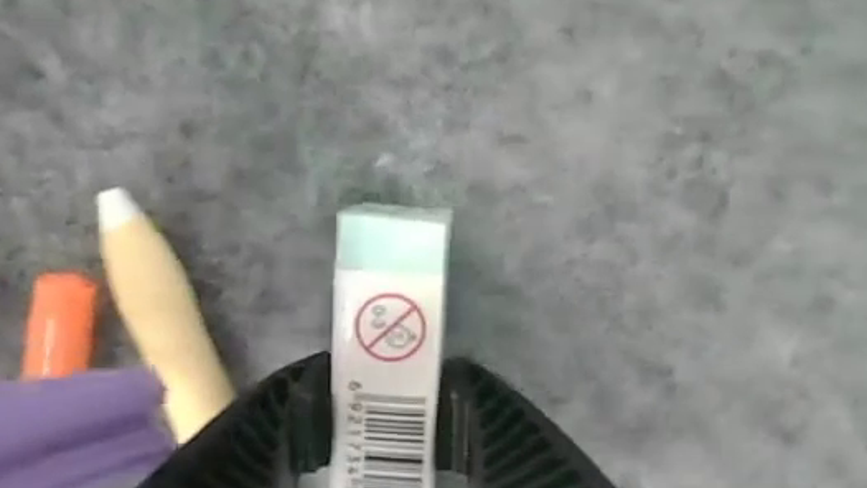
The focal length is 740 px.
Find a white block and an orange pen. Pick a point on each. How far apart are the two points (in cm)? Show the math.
White block: at (391, 277), depth ≈ 11.0 cm
Orange pen: at (58, 323), depth ≈ 11.7 cm
Gap in the image plane ≈ 5.3 cm
Depth gap = 11.7 - 11.0 = 0.7 cm
Straight-line distance = √(gap in the image plane² + depth gap²) = √(5.3² + 0.7²) = 5.3 cm
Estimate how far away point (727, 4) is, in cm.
11.6
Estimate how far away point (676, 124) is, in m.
0.119
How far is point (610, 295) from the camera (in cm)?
12.4
